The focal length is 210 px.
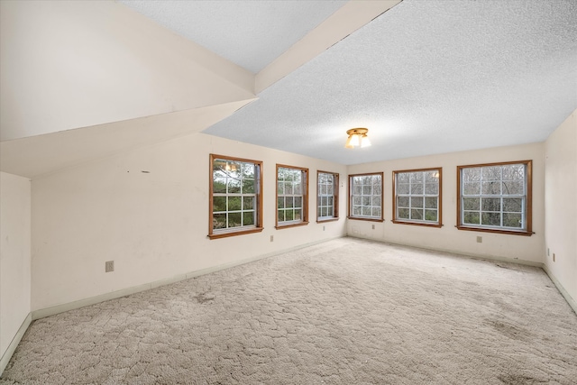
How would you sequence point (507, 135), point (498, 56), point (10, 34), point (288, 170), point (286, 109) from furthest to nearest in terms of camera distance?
point (288, 170) → point (507, 135) → point (286, 109) → point (498, 56) → point (10, 34)

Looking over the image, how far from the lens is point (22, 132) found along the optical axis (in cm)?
109

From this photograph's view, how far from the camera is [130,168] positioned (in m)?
2.75

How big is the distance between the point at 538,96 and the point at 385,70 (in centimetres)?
174

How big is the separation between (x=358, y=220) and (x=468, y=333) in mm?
4285

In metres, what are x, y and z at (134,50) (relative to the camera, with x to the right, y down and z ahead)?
(-1.00, -0.92, 1.38)

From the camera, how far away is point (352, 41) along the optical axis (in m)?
1.37

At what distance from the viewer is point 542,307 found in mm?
2404

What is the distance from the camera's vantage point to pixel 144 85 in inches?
56.2

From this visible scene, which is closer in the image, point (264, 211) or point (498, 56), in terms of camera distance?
point (498, 56)

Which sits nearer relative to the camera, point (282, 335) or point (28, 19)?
point (28, 19)

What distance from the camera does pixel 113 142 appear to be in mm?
1859

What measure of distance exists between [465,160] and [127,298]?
249 inches

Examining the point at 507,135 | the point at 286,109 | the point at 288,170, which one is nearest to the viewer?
the point at 286,109

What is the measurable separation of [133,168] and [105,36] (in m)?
1.86

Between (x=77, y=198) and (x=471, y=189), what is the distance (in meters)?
6.66

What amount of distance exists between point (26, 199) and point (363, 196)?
21.0 feet

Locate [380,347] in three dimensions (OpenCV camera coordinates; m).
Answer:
(0.78, 1.31, 1.79)

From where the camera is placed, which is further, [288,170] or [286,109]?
[288,170]

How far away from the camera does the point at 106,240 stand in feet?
8.40

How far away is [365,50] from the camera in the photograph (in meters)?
1.47

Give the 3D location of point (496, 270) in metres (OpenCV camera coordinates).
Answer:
(3.50, 1.32, 3.56)

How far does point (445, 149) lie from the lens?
4.35 m
